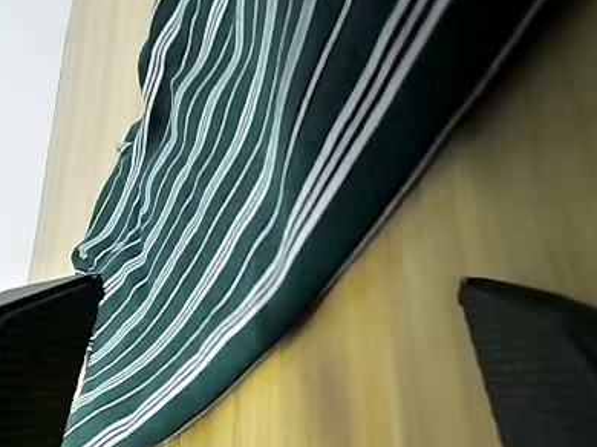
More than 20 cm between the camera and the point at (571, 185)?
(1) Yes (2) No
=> (2) No
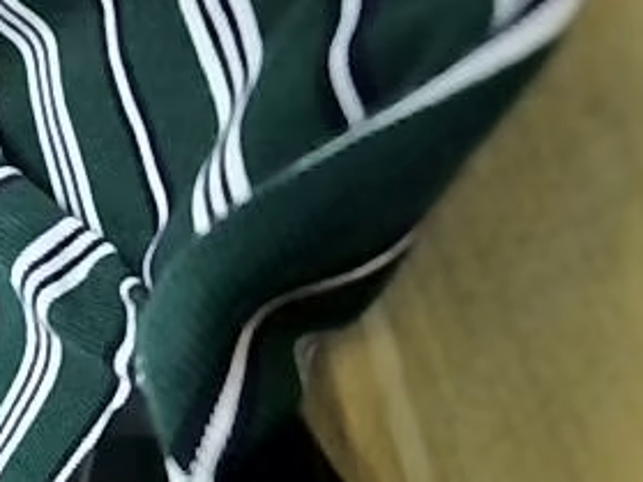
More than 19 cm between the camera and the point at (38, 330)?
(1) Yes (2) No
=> (2) No
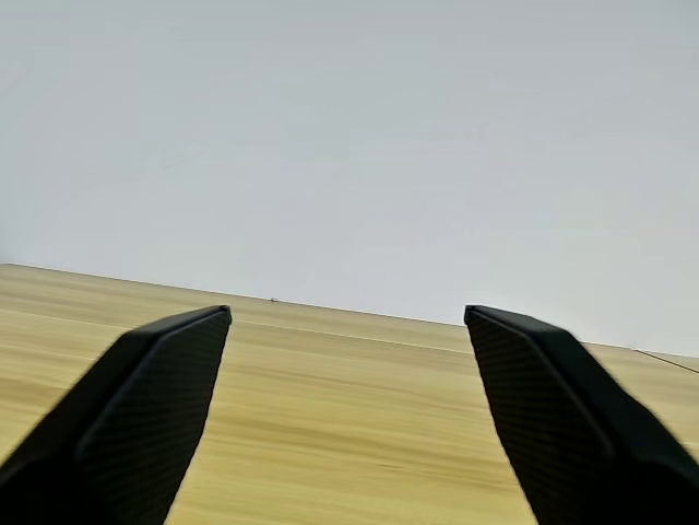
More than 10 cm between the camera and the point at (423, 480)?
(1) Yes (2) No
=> (1) Yes
